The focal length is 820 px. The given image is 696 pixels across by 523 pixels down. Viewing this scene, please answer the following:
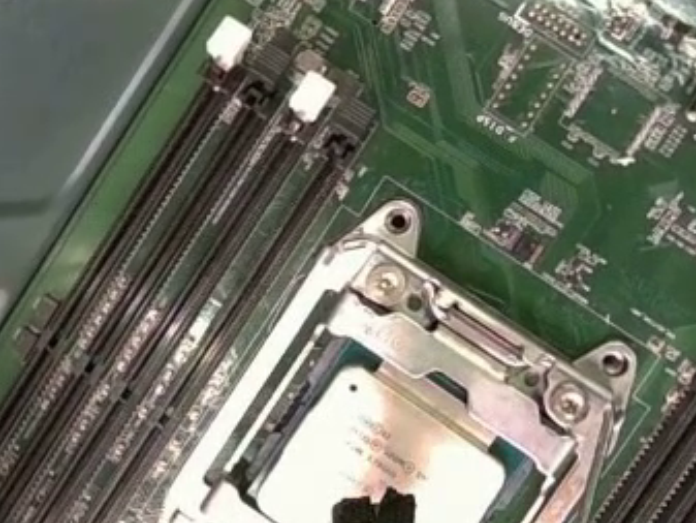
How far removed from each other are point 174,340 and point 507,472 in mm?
78

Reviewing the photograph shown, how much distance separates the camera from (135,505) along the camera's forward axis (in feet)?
0.625

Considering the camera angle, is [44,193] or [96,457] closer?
[44,193]

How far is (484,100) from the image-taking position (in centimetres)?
17.9

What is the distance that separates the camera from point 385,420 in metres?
0.178

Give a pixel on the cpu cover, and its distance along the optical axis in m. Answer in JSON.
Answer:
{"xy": [480, 335], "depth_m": 0.177}

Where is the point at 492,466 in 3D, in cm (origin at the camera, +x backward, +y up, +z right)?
(-17.7, -4.2, 3.0)

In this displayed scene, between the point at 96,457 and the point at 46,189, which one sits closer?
the point at 46,189

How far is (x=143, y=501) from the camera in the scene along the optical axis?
0.190 m

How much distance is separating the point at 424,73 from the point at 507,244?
0.042 metres

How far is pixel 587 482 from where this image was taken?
0.569ft

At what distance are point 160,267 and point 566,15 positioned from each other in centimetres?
10.5

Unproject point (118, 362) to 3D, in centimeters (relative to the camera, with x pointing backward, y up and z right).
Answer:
(-18.7, -2.3, -5.2)

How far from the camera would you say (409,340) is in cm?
17.7

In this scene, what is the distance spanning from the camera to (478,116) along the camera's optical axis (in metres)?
0.179

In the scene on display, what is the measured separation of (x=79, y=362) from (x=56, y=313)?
0.042ft

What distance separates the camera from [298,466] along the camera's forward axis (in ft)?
0.589
